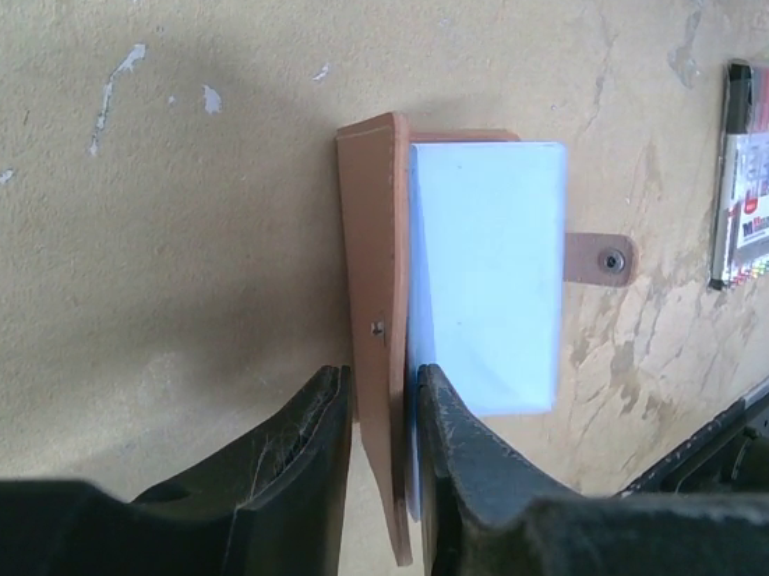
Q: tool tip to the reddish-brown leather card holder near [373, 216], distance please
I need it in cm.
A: 4.1
